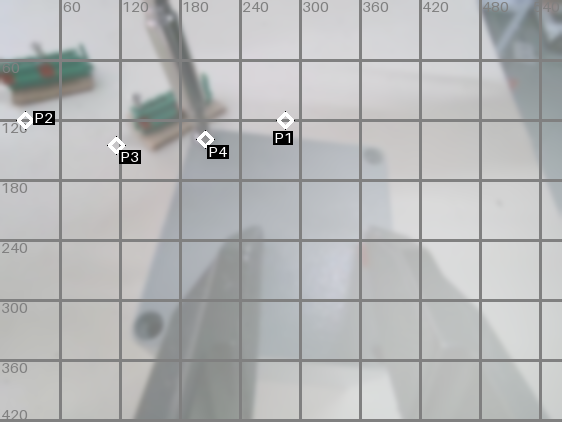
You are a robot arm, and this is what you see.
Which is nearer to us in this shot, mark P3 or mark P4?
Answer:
mark P4
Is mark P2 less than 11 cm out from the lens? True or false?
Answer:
false
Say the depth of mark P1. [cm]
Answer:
~21.1 cm
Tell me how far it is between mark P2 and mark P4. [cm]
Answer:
~14.8 cm
